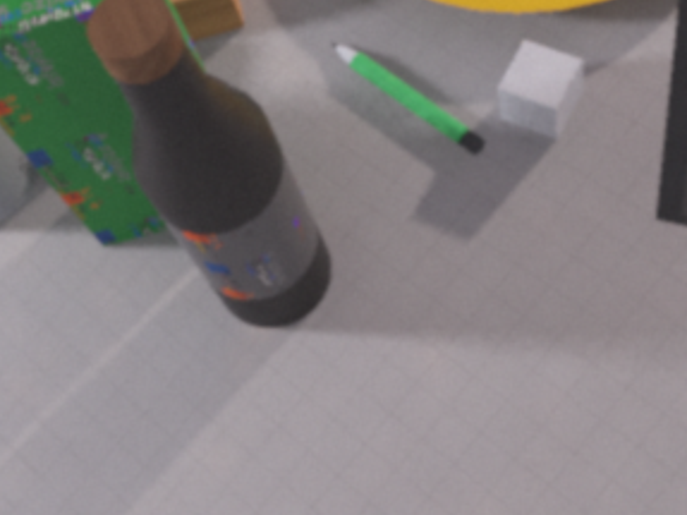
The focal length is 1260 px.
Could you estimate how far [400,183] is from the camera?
0.645 m

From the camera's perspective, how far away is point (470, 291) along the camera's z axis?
61.6 centimetres

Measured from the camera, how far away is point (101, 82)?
20.65 inches

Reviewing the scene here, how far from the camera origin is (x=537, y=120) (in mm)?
631
